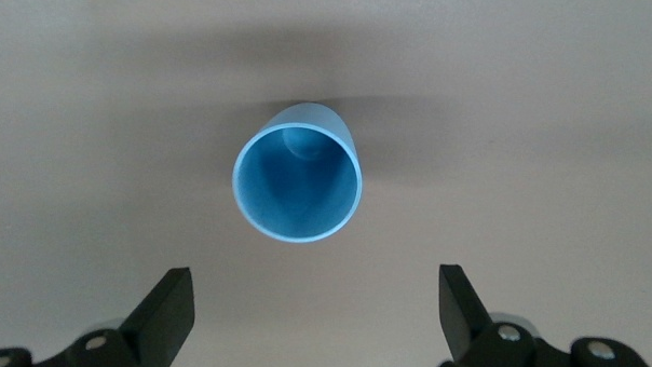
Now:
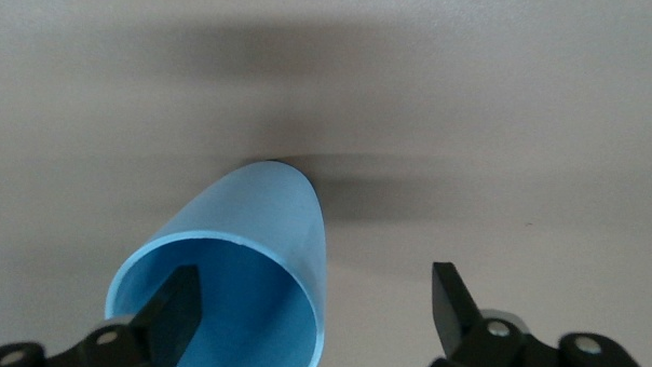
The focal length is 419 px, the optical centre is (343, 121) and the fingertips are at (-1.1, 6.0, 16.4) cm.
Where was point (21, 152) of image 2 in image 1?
[131, 106]
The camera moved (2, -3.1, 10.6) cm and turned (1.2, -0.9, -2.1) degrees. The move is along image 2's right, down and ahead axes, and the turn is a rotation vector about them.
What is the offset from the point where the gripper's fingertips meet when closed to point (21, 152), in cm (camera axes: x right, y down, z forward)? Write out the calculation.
Match in image 1: (131, 106)
Lens distortion: small
With the camera's turn undone = (131, 106) rotated by (-1.2, 0.9, 2.1) degrees = (140, 107)
Parallax in x = 140 - 21 = 119 px
Pixels from centre = 140 - 343 = -203 px
Depth = (focal length · move right - pixels from centre · move ahead) / parallax = (419 · 2 - (-203) · 10.6) / 119 = (838 - (-2151.8)) / 119 = 2989.8 / 119 = 25.1 cm
Right of the camera ≈ -19.6 cm
Down from the camera ≈ 1.9 cm
Offset = (right, down, depth) - fingertips = (-19.6, 1.9, 25.1) - (-1.1, 6.0, 16.4) = (-18.5, -4.1, 8.7) cm
Between the fingers? no
